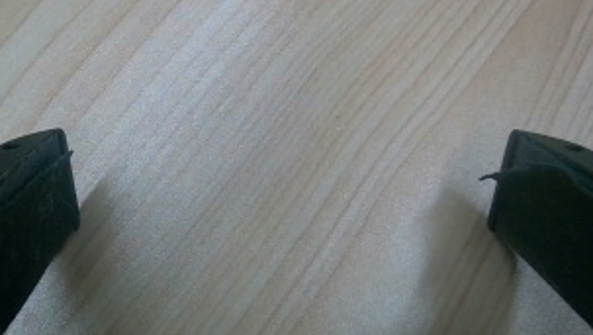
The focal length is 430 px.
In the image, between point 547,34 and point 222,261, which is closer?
point 222,261

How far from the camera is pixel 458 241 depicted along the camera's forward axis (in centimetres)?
9.8

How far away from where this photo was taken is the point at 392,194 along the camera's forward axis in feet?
0.331

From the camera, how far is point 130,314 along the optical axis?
85mm

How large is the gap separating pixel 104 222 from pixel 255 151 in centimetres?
3.8

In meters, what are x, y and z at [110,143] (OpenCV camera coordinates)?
(-0.045, -0.006, 0.098)

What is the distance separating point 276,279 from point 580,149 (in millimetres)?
61

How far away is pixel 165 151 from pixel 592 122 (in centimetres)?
10.6

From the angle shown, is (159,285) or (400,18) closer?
(159,285)

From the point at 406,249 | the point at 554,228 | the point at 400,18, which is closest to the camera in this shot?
the point at 554,228

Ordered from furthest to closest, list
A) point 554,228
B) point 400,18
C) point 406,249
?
point 400,18 → point 406,249 → point 554,228

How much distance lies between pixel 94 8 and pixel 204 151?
0.176ft

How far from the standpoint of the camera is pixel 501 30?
121mm

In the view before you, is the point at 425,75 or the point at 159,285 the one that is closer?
the point at 159,285

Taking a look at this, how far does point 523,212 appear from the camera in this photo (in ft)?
0.269

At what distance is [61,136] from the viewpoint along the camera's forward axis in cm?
7.6

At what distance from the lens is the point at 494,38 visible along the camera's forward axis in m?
0.120

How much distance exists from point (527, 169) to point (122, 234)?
81 mm

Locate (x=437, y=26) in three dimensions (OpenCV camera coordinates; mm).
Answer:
(38, -39, 120)

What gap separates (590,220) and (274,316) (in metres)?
0.057

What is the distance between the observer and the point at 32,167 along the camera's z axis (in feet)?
0.217

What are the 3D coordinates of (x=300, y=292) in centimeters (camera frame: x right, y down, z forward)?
(0.1, 2.6, 9.1)

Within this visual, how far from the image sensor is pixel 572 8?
127 mm
